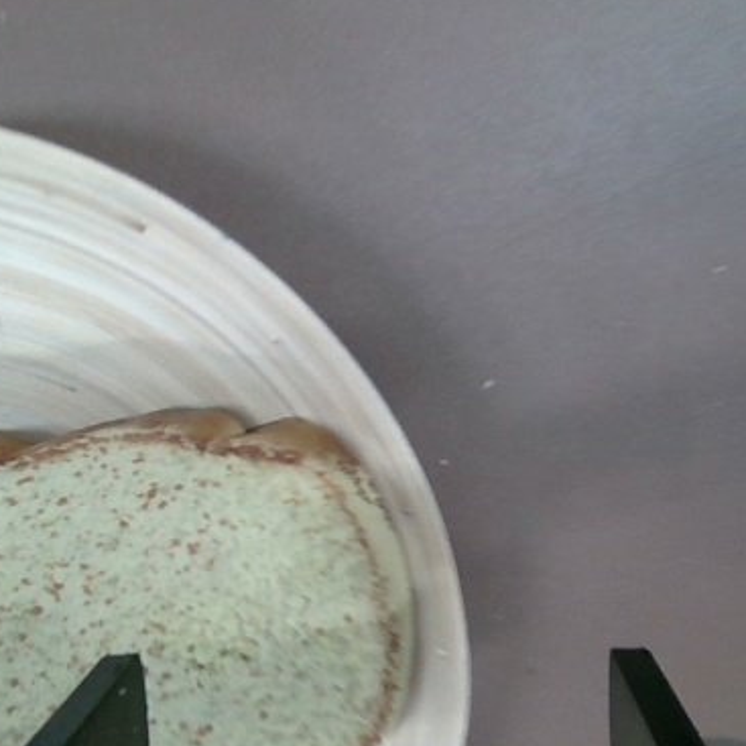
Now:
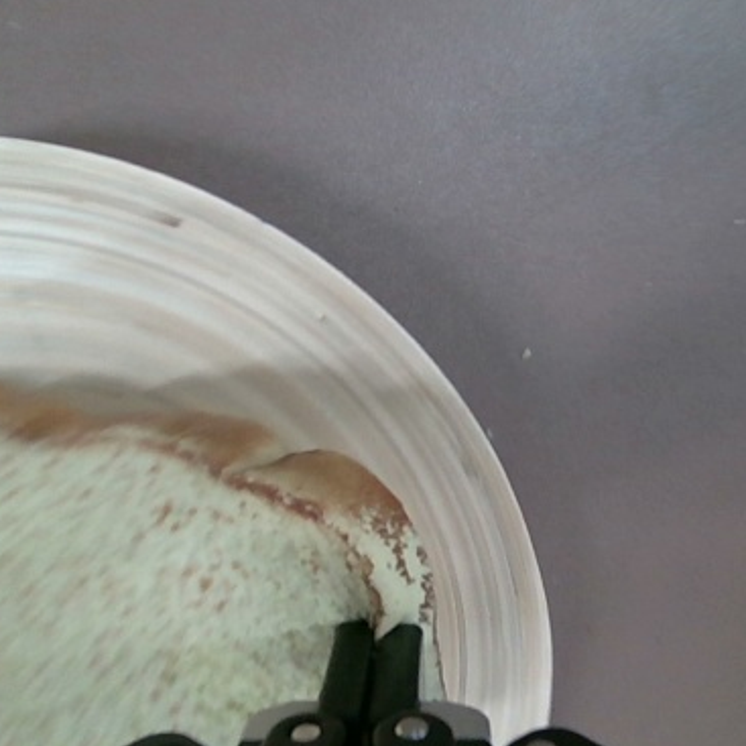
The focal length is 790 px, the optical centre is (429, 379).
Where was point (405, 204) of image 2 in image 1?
[375, 223]
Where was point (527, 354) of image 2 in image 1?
[488, 385]
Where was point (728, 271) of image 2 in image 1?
[704, 318]
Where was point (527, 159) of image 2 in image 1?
[503, 188]
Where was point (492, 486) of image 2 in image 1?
[425, 517]
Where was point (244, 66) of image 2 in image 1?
[225, 72]
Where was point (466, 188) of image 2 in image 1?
[438, 211]
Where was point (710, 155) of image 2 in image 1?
[693, 199]
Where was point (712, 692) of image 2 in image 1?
out of view
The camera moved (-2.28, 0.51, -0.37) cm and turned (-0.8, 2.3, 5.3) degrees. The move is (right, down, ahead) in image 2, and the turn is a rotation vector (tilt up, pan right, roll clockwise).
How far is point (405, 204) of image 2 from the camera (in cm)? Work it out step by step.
In image 1: (375, 223)
Lens distortion: small
Corrected for the turn = (375, 223) rotated by (0.8, -2.3, -5.3) degrees = (328, 218)
Shift in x = 328 - 405 = -77 px
Pixels from centre = 328 - 429 = -101 px
Depth = (focal length · move right - pixels from centre · move ahead) / shift = (790 · (-2.28) - (-101) · (-0.37)) / (-77) = (-1801.2 - 37.37) / (-77) = -1838.57 / (-77) = 23.9 cm
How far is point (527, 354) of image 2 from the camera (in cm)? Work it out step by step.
In image 1: (488, 385)
Lens distortion: small
Corrected for the turn = (488, 385) rotated by (0.8, -2.3, -5.3) degrees = (456, 370)
Shift in x = 456 - 527 = -71 px
Pixels from centre = 456 - 429 = 27 px
Depth = (focal length · move right - pixels from centre · move ahead) / shift = (790 · (-2.28) - 27 · (-0.37)) / (-71) = (-1801.2 - (-9.99)) / (-71) = -1791.21 / (-71) = 25.2 cm
